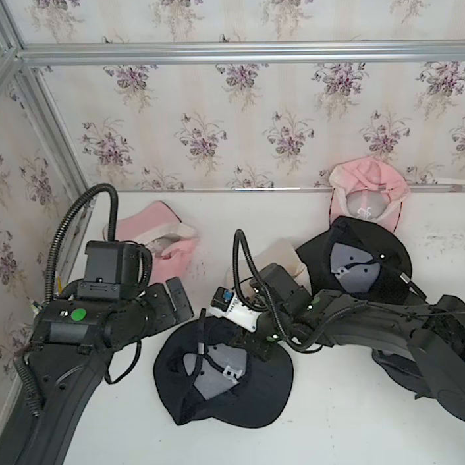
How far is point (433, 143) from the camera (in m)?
1.19
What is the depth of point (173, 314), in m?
0.68
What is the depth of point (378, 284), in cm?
104.6
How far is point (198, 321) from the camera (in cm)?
90.4
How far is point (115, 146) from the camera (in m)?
1.18
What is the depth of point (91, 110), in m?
1.10
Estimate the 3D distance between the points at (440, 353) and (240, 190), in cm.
84.2
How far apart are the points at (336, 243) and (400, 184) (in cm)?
25.0
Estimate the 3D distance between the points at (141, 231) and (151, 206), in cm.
7.3
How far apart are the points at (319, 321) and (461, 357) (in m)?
0.21
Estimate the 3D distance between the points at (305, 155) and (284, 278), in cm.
51.7
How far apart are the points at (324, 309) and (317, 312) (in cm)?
1.1
